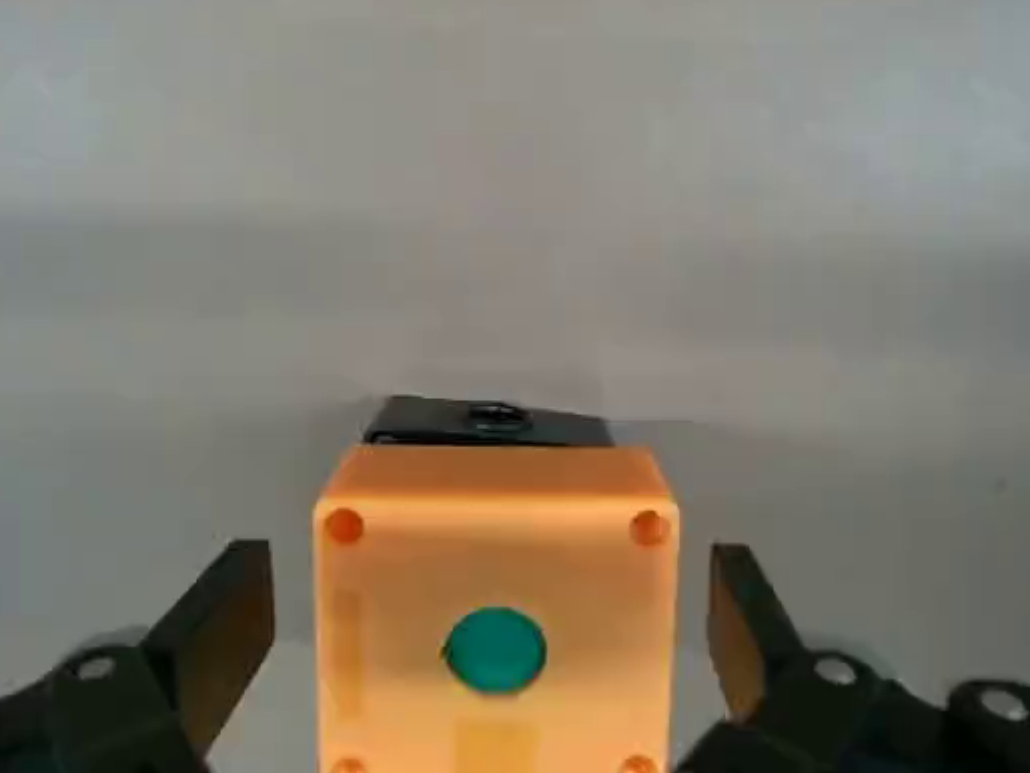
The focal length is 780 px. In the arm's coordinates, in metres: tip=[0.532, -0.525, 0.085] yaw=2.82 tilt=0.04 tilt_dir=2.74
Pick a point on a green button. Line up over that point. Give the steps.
Green button: pixel (495, 649)
Where the gripper would land: (495, 553)
Gap right in the picture: about 0.000 m
Gap up in the picture: about -0.021 m
Picture right, in the arm's axes = (cos(yaw), sin(yaw)) = (cos(2.82), sin(2.82)) = (-0.949, 0.316)
Picture up, in the arm's axes = (-sin(yaw), cos(yaw)) = (-0.316, -0.949)
Move = gap right * picture right + gap up * picture up = 0.000 * (-0.949, 0.316) + (-0.021) * (-0.316, -0.949) = (0.007, 0.020) m
Target = tip + move = (0.532, -0.525) + (0.007, 0.020) = (0.539, -0.505) m
Distance to move = sqrt(0.007^2 + 0.020^2) = 0.021 m
Lined up already (within 0.02 m)? 0.021 >= 0.02, so no
